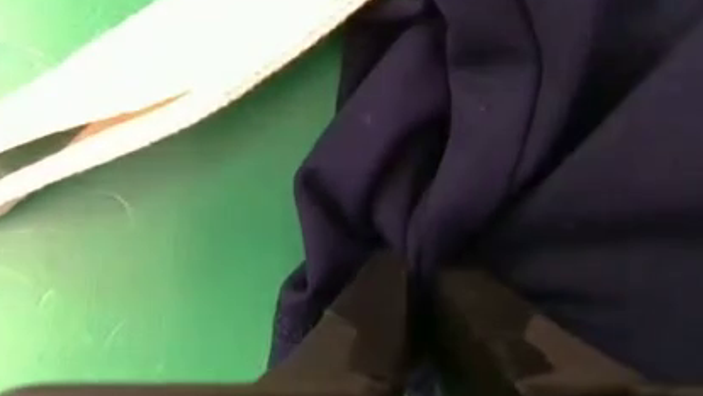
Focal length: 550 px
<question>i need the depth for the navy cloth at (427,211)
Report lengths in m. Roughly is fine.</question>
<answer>0.10 m</answer>
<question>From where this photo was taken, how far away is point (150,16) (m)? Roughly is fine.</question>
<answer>0.09 m</answer>
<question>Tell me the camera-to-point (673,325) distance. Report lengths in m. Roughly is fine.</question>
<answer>0.10 m</answer>
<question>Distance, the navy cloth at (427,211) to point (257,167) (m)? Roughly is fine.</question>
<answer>0.03 m</answer>
